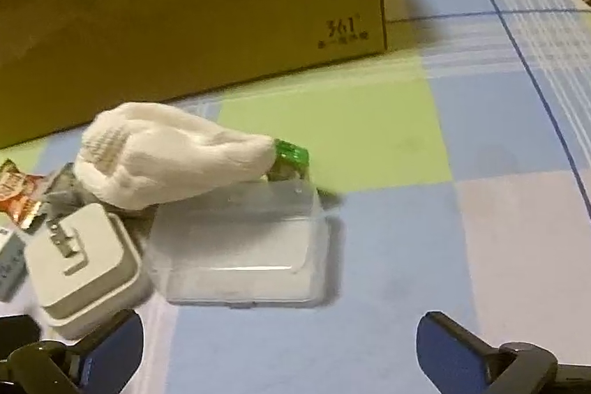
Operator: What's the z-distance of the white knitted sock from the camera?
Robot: 24.1 cm.
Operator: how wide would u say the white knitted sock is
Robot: Around 4.6 cm across.
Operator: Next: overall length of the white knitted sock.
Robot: That's around 7.9 cm.
